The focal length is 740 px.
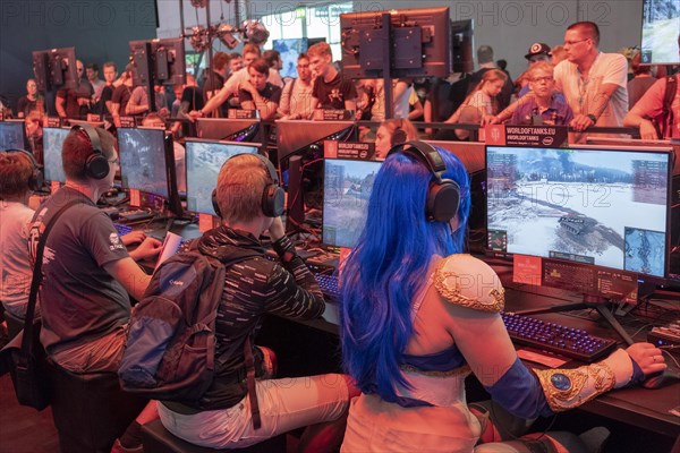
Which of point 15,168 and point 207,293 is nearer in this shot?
point 207,293

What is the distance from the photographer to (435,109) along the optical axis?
23.3 feet

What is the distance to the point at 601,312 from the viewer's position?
2084 mm

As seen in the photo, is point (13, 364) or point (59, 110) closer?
point (13, 364)

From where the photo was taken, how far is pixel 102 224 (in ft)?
7.79

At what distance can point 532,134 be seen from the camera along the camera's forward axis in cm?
221

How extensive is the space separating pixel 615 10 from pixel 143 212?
6.32 meters

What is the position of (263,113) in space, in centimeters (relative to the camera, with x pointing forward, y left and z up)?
(437, 45, 67)

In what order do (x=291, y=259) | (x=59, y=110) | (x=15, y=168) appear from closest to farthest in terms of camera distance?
(x=291, y=259) < (x=15, y=168) < (x=59, y=110)

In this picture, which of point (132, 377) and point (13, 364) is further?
point (13, 364)

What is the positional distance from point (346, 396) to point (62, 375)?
3.31ft

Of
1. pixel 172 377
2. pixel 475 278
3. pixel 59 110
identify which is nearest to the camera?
pixel 475 278

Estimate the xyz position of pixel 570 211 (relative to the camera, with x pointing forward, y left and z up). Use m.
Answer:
(2.09, -0.66, 0.04)

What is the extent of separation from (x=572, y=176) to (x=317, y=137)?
145 centimetres

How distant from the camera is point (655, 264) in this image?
1939 millimetres

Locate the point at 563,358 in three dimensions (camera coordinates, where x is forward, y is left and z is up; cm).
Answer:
(181, -55, -32)

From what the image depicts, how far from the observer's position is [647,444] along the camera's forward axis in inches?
92.8

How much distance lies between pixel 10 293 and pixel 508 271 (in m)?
1.92

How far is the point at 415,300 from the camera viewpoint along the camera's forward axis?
147 centimetres

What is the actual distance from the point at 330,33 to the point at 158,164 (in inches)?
286

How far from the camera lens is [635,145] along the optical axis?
7.20 feet

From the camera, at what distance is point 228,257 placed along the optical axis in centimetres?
188

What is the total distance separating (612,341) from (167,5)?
12071 mm
